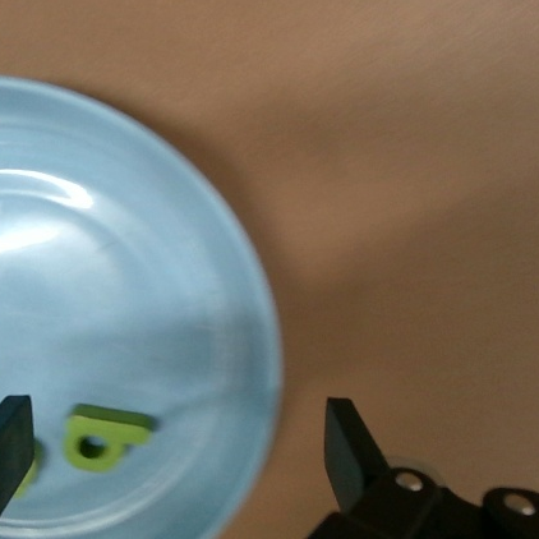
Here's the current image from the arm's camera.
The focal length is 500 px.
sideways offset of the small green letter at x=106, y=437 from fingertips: Left by 1 in.
